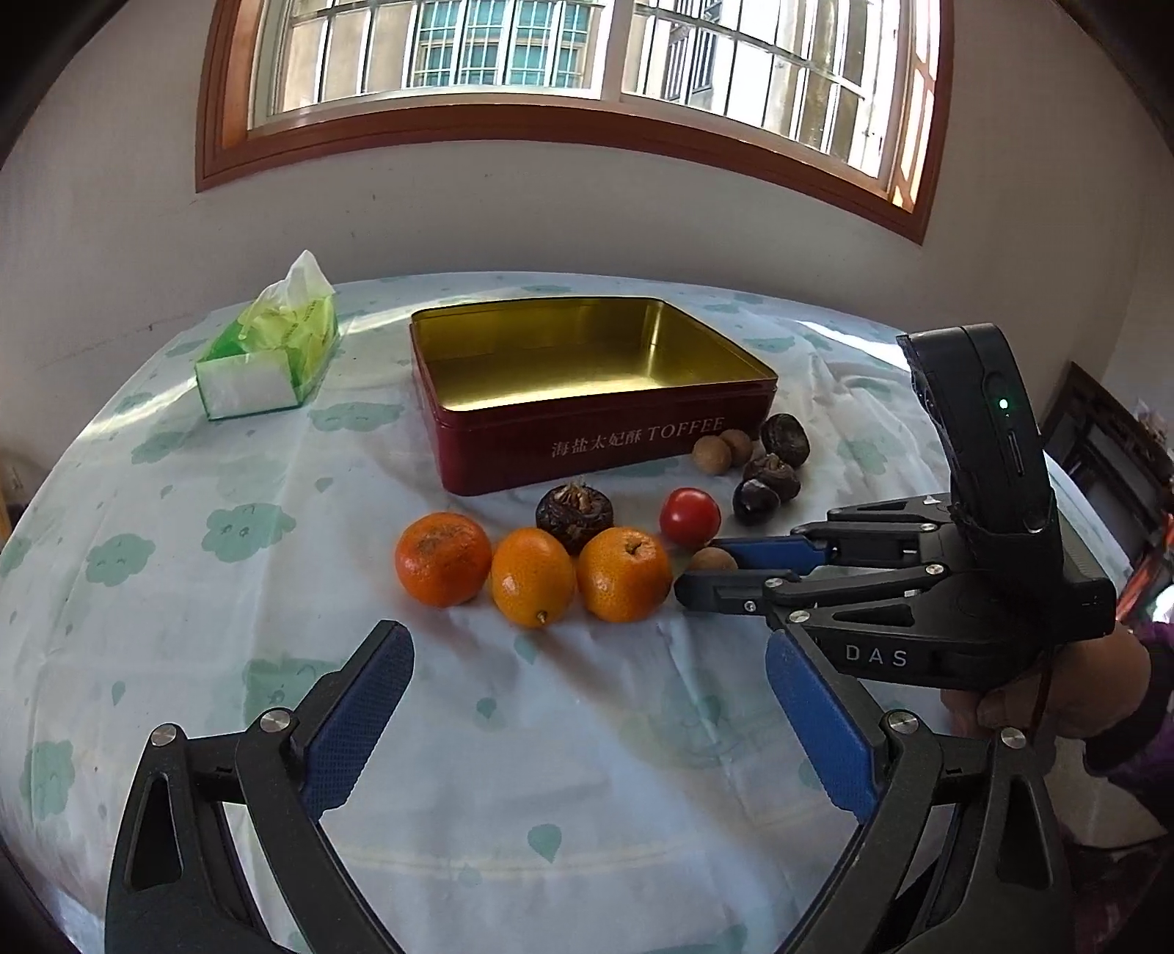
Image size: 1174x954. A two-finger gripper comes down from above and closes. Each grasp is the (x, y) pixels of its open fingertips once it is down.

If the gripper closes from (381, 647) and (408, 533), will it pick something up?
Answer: No

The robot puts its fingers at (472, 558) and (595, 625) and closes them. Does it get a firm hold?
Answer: No

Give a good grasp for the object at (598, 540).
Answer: [[508, 525], [566, 672]]

